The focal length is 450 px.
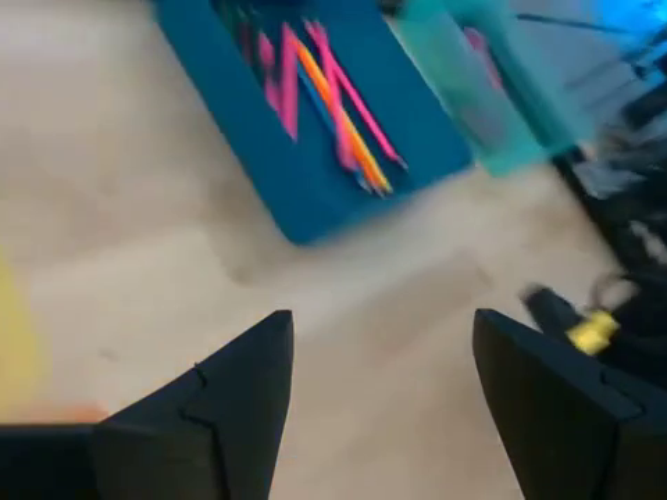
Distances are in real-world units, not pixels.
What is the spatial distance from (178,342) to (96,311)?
0.047 m

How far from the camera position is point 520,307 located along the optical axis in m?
0.450

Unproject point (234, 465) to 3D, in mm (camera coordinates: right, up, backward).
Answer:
(-14, -32, -65)

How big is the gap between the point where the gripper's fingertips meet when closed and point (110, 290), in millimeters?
202

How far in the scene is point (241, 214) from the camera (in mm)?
324

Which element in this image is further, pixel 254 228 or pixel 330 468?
pixel 254 228

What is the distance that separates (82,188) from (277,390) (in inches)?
9.53

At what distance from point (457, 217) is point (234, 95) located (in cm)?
25.5

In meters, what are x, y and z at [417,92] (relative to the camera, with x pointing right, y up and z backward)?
(0.079, 0.147, -0.419)

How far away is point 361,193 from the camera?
39.6 centimetres

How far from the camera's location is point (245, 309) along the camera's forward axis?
0.965 ft

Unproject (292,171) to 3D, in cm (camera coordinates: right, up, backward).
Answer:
(-2.7, 5.2, -29.9)

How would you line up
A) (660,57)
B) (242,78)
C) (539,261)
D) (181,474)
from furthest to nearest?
(660,57)
(539,261)
(242,78)
(181,474)

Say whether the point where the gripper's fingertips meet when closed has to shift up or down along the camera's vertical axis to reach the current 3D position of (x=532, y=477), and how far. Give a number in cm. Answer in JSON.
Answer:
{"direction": "down", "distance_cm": 2.1}

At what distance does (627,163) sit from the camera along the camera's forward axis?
68.5 cm

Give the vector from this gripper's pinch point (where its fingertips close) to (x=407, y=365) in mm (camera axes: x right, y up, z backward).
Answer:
(44, -69, -233)

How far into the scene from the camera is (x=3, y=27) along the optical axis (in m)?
0.292

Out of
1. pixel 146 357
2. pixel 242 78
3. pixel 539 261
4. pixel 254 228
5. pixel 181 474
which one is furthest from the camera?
pixel 539 261

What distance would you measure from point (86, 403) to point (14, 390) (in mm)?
32

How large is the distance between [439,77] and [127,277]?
43.4 cm

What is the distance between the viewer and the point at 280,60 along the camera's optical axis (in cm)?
41.0

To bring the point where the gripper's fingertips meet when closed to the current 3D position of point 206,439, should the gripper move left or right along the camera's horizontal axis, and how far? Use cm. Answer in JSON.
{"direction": "left", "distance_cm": 2.9}

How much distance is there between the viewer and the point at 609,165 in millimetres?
675

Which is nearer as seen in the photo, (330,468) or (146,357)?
(146,357)

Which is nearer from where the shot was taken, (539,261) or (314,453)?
(314,453)

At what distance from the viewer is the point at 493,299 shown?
43.3cm

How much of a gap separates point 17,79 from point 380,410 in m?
0.317
